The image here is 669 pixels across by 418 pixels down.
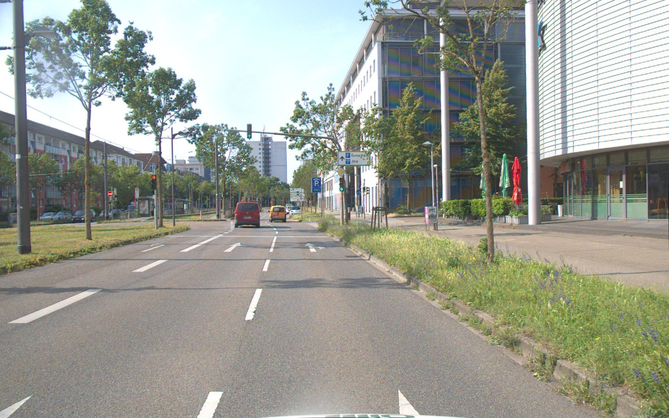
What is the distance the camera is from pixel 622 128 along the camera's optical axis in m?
25.3

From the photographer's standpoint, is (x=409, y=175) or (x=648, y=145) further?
(x=409, y=175)

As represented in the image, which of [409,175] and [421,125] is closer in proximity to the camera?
[421,125]

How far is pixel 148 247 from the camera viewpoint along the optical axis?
21.7 meters

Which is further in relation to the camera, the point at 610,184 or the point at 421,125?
the point at 421,125

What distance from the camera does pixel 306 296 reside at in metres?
10.0

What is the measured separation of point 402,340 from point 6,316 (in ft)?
18.5

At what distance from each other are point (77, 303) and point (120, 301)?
2.09 ft

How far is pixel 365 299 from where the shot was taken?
31.3ft

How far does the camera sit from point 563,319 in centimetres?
586

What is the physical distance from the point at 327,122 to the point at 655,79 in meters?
17.5

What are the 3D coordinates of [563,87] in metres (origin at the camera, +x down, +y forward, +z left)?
(-5.89, 29.38, -11.68)

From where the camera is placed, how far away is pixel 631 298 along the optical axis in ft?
23.9

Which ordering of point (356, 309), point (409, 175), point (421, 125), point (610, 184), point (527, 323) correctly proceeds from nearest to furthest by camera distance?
point (527, 323) < point (356, 309) < point (610, 184) < point (421, 125) < point (409, 175)

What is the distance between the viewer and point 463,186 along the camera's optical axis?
63.4 metres

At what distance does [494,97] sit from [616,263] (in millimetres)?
47359

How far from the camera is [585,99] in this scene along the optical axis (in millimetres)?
27401

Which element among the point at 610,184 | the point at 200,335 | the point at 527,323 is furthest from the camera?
the point at 610,184

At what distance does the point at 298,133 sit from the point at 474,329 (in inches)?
1249

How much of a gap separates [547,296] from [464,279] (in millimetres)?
1906

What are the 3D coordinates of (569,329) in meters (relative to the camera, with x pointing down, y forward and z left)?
(1.17, 5.56, -2.26)

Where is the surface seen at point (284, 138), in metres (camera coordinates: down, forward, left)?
(-4.21, 37.01, 3.63)

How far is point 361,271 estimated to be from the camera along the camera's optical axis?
45.6 feet
